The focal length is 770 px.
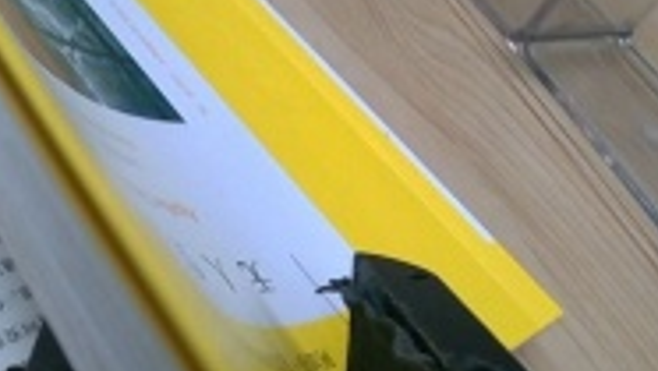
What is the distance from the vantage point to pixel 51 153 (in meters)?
0.084

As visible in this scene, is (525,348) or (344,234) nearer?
(344,234)

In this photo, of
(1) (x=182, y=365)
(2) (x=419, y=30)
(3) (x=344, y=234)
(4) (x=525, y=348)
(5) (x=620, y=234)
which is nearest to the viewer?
(1) (x=182, y=365)

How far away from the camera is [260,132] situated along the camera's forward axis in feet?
0.546

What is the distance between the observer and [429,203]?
17.9cm

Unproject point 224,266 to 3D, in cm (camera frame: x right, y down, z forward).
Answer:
(-1.5, 1.2, 11.2)

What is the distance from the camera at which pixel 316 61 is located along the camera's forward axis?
0.214m

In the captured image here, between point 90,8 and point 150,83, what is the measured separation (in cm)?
2.2

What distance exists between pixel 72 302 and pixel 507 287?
0.393 ft

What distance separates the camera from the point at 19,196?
8.3 cm

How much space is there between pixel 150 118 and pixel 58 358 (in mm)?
72

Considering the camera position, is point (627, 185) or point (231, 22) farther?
point (627, 185)

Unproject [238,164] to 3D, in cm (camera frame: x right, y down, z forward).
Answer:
(-1.8, -0.4, 15.2)

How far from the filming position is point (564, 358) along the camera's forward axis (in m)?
0.179

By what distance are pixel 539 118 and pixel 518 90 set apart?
0.036 ft

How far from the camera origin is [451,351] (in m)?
0.079

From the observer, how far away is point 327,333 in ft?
0.381

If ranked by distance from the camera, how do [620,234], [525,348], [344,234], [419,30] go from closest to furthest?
1. [344,234]
2. [525,348]
3. [620,234]
4. [419,30]

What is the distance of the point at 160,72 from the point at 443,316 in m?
0.096

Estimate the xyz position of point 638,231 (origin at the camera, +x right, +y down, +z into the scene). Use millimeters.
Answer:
(78, 13, 218)

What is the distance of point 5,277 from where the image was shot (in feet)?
0.425

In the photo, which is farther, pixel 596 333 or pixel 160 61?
pixel 596 333

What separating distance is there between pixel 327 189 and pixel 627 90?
0.436 ft
